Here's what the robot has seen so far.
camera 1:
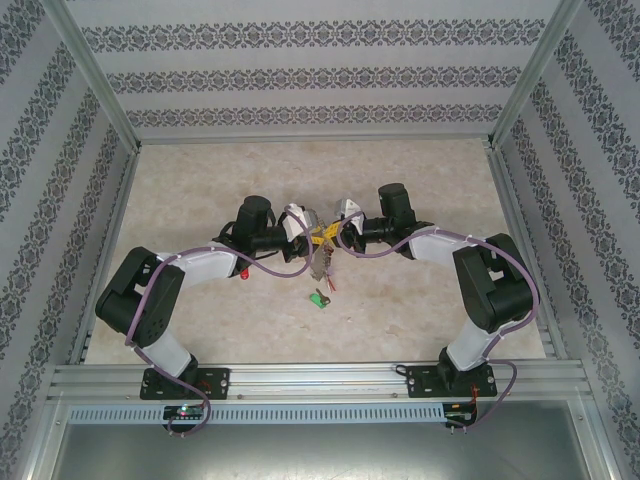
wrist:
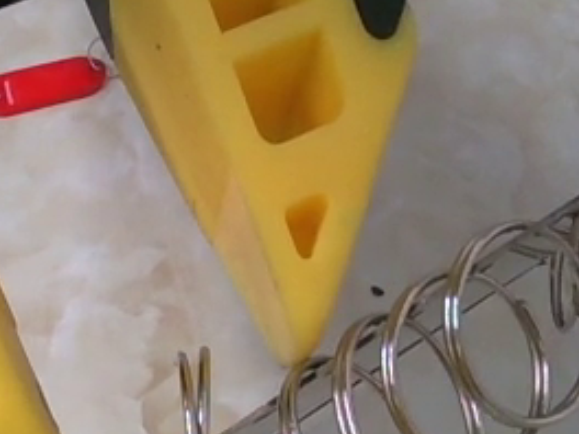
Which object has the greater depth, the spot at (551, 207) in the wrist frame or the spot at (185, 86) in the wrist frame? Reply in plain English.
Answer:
The spot at (551, 207) in the wrist frame is further away.
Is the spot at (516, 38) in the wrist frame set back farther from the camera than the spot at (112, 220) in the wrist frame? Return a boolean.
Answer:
true
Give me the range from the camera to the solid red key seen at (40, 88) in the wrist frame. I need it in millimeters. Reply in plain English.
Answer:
307 mm or so.
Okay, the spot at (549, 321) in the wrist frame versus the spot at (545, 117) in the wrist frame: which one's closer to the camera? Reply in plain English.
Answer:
The spot at (549, 321) in the wrist frame is nearer the lens.
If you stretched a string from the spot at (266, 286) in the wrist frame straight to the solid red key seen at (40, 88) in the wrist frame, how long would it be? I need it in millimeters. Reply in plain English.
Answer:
Somewhere around 234 mm.
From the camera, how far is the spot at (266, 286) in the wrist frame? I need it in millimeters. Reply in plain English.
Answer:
The camera is 97 mm from the spot at (266, 286) in the wrist frame.
